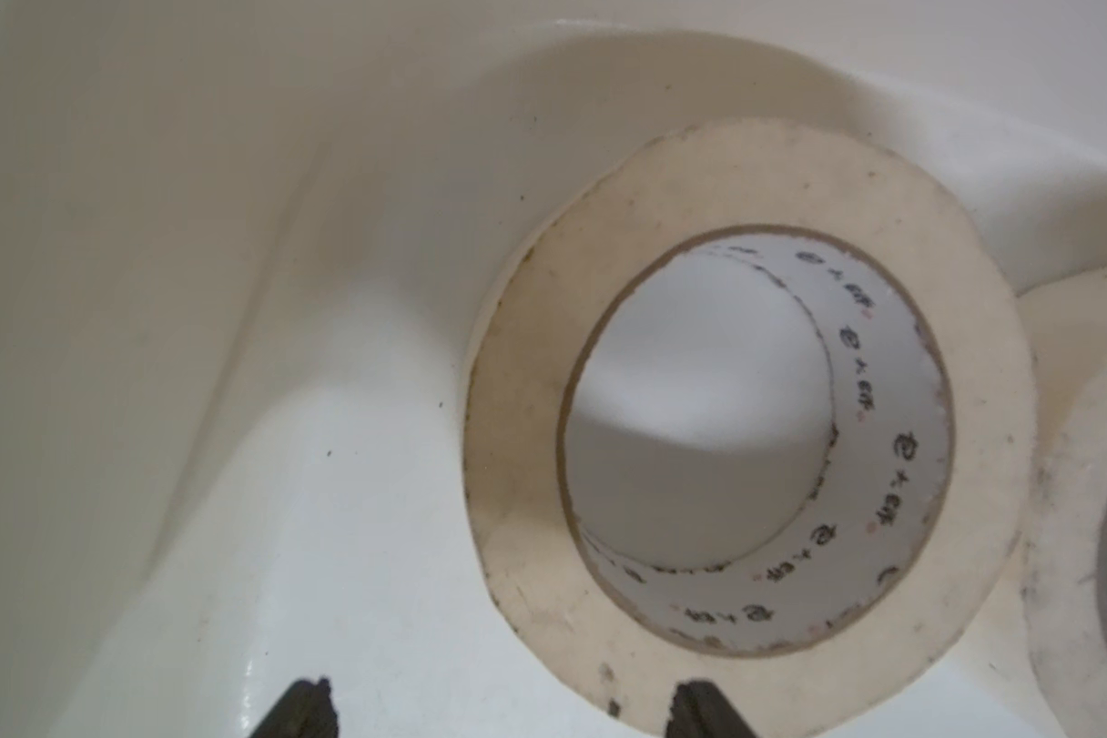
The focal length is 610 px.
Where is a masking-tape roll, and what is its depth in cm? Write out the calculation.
Location: (820, 617)
Edge pixels: (467, 412), (1032, 444)
Apparent size = √((1032 - 467)² + (444 - 412)²) = 566 px
Actual size ≈ 11.5 cm
Depth = focal length · actual size / apparent size = 610 · 11.5 / 566 = 12.4 cm
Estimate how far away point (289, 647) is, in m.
0.152
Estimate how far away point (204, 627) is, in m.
0.147
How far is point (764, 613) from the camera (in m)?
0.134
